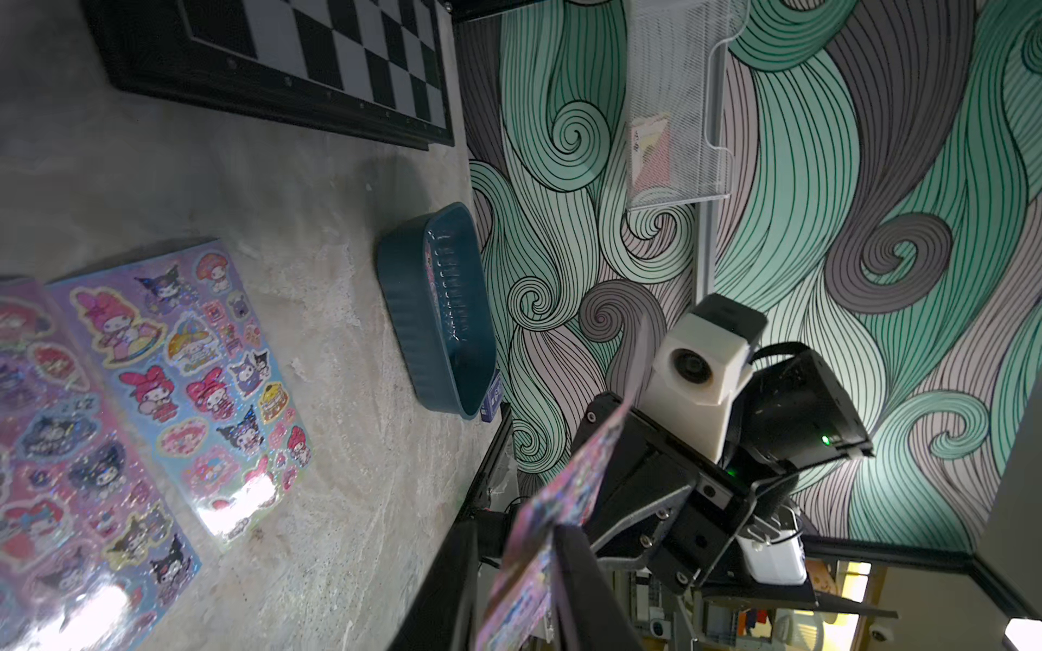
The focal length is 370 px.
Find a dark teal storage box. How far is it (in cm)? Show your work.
Pixel: (446, 389)
Edges: (420, 217), (455, 413)
Size in the image = √((455 - 420)² + (413 - 217)²) = 199 px
Actual size ≈ 21.2 cm
Depth = focal length · actual size / size in the image = 370 · 21.2 / 199 = 39.4 cm
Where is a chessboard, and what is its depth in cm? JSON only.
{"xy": [338, 66], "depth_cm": 28.7}
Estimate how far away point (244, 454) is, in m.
0.248
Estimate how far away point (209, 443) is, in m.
0.227
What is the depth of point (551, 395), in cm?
84.4
